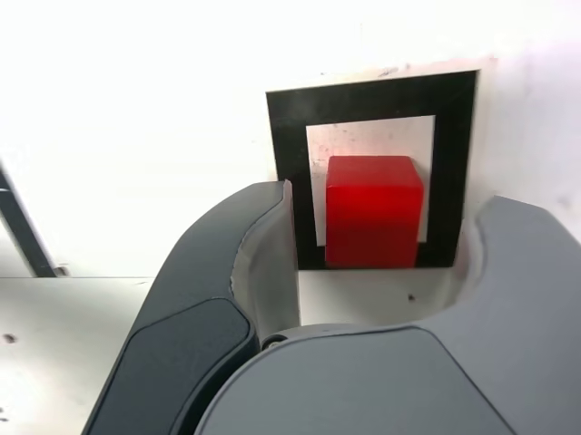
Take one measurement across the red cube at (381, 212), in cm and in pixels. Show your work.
Real span ≈ 3.9 cm
Edge pixels: (326, 212), (420, 212)
Span in the image = 420 - 326 = 94 px
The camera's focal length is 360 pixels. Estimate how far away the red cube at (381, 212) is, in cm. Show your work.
Depth = focal length × real span / span in the image = 360 × 3.9 / 94 = 14.9 cm
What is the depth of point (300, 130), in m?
0.18
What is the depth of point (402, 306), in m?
0.22
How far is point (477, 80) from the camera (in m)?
0.16
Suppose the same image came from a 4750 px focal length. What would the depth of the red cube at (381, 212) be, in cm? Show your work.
Depth = focal length × real span / span in the image = 4750 × 3.9 / 94 = 197.1 cm
